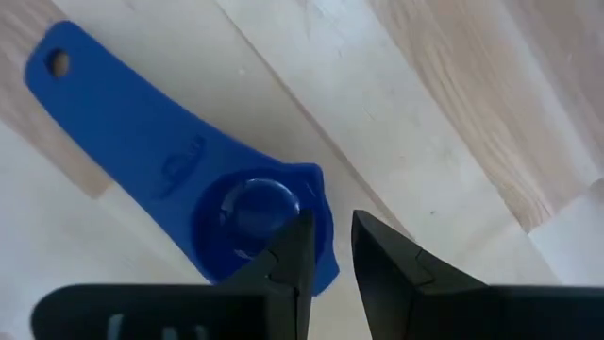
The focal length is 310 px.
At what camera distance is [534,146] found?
138 mm

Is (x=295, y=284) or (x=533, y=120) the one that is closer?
(x=295, y=284)

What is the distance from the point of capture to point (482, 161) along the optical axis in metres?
0.137

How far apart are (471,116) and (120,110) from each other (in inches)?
5.39

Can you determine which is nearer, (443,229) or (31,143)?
(31,143)

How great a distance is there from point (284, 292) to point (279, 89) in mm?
84

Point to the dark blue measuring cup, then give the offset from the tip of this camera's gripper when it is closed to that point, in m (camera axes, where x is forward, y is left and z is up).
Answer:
[251,222], offset (0.008, 0.032, 0.000)

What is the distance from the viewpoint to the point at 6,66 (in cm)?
11.0

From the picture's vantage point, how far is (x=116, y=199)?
126mm

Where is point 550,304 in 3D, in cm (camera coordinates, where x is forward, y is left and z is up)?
(3.5, -2.8, -1.5)

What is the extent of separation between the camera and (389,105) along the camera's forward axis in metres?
0.127

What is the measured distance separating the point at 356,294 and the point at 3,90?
0.540ft

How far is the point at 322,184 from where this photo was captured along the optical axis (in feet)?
0.374

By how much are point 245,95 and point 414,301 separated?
0.304ft

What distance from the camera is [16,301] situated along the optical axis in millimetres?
132

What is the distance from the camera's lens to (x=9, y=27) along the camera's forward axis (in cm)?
10.7

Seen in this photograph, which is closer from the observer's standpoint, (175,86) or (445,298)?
(445,298)

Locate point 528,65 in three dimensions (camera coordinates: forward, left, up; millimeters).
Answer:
(129, -93, 45)
